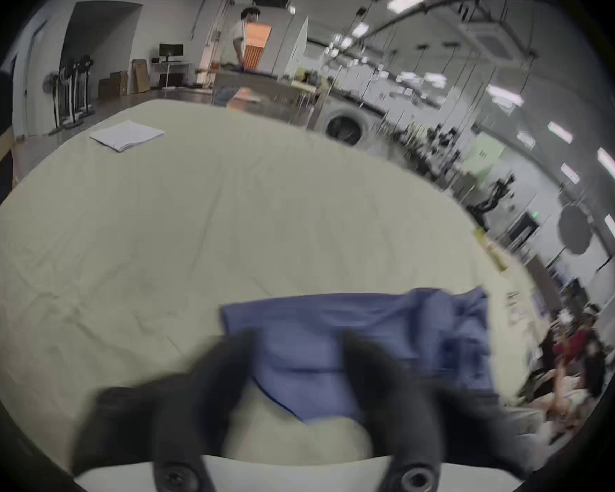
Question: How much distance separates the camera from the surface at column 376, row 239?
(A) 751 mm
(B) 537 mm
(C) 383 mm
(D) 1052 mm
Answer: (C)

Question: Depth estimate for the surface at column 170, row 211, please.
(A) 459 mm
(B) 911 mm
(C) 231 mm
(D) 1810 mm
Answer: (C)

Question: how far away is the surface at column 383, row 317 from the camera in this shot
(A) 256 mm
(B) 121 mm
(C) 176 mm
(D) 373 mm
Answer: (A)

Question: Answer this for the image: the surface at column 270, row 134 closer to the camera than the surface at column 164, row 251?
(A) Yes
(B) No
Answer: (B)

